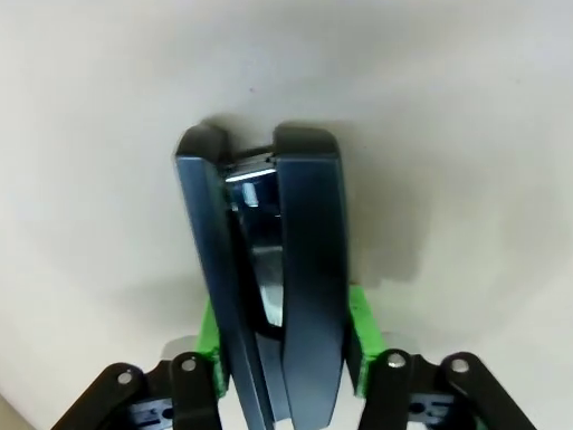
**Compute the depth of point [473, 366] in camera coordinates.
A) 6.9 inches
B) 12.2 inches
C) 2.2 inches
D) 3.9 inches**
D) 3.9 inches

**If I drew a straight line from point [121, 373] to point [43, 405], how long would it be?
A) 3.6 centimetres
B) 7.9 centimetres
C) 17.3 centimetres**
C) 17.3 centimetres

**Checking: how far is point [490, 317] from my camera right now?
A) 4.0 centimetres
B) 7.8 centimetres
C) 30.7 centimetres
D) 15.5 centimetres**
D) 15.5 centimetres

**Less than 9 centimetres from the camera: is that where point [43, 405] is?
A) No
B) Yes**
A) No

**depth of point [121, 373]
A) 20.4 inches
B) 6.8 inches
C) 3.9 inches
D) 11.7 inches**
C) 3.9 inches

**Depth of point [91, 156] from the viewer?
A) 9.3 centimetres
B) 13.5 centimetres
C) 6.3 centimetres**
B) 13.5 centimetres

